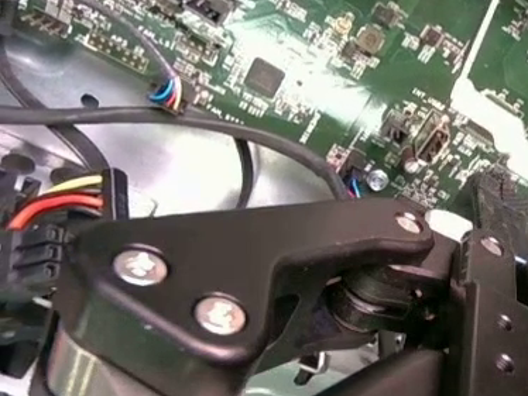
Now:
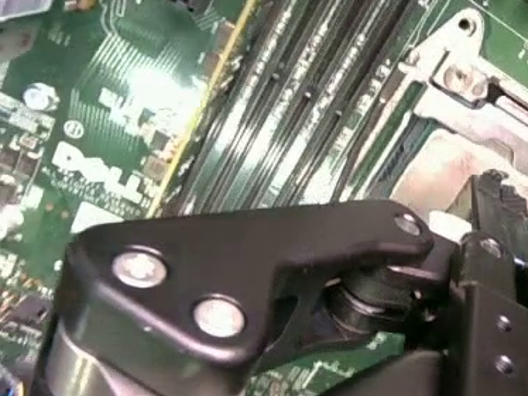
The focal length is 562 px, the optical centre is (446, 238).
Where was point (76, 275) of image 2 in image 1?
on the gripper
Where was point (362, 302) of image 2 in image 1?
moved
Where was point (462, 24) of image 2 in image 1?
out of view
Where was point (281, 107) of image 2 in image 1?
out of view
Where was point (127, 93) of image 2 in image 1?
out of view
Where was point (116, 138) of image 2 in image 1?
out of view
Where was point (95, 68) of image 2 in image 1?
out of view
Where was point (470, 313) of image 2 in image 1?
on the gripper
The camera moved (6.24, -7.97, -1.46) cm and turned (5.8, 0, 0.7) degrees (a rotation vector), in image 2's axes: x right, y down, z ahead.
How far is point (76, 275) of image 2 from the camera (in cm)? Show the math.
In image 1: it moves with the camera, so can't triangulate
Depth ≈ 6.7 cm
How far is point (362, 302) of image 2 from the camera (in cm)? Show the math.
In image 1: it moved, so can't triangulate
Depth ≈ 11.3 cm
